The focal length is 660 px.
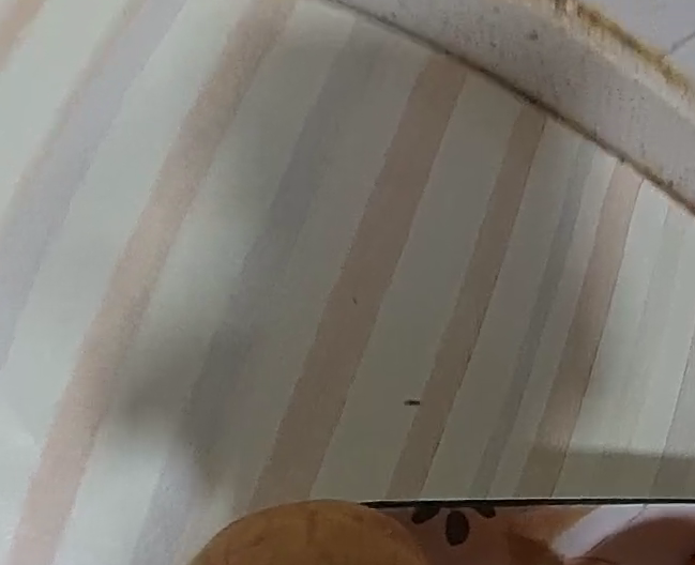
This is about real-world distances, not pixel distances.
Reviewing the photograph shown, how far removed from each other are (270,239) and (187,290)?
0.030 meters

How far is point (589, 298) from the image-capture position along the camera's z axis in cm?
23.1

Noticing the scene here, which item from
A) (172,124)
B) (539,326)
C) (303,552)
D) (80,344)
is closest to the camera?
(303,552)

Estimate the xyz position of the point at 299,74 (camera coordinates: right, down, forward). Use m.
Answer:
(-0.015, -0.072, 0.217)

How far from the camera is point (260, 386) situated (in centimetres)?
19.2

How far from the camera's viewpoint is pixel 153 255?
0.192 m

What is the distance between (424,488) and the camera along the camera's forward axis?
0.200 meters

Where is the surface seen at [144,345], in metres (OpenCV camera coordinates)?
(-0.059, 0.017, 0.186)

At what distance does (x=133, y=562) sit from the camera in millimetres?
171

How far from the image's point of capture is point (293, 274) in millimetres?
202

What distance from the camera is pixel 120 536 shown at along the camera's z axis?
0.564 ft

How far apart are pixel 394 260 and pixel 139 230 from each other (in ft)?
0.261

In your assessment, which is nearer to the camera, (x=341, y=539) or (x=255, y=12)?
(x=341, y=539)

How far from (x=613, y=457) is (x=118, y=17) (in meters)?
0.232

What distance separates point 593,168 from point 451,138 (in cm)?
6.1

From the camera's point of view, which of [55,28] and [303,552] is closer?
[303,552]

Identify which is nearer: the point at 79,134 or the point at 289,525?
the point at 289,525

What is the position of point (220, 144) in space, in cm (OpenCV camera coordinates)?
(-3.9, -4.5, 20.4)

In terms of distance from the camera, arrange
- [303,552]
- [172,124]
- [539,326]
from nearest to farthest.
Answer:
[303,552] < [172,124] < [539,326]

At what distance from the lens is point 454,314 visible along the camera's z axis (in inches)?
8.43

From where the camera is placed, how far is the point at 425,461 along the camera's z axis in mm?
201

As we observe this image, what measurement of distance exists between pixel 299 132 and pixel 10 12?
0.110 meters

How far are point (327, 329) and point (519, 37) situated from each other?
4.81 inches
